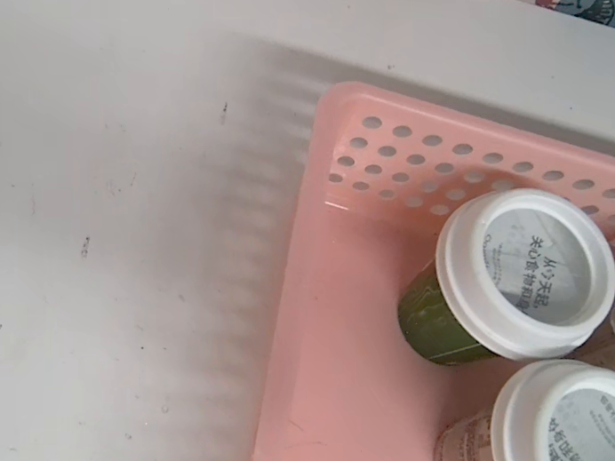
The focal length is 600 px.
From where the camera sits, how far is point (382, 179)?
1.116 ft

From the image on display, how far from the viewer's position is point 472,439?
0.960 ft

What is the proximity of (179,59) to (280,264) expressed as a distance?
0.138m

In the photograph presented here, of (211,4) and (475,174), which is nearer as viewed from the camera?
(475,174)

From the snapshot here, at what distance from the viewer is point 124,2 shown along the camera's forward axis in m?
0.379

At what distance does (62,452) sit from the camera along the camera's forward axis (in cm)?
26.1

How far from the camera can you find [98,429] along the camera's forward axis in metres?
0.271

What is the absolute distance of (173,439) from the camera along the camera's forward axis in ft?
0.924

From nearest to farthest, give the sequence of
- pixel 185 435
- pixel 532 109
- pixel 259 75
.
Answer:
pixel 185 435, pixel 259 75, pixel 532 109

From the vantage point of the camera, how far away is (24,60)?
338 mm

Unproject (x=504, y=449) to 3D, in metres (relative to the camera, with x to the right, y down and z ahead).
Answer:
(0.071, 0.079, 0.250)

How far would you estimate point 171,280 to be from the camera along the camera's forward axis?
1.029 feet

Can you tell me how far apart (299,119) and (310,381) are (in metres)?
0.152

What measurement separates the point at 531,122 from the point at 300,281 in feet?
0.816

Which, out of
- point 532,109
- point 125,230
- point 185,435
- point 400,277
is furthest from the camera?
point 532,109

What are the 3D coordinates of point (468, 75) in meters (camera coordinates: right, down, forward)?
(0.096, -0.092, 0.439)

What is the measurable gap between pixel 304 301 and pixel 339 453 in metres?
0.099

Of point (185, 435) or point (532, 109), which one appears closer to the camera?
point (185, 435)

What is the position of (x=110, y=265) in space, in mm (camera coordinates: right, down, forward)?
(-105, 17, 306)

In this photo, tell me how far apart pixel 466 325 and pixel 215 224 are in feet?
0.445

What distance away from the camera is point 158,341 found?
298 millimetres

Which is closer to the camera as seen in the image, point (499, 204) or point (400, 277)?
point (499, 204)

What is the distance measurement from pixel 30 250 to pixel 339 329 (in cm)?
16.9
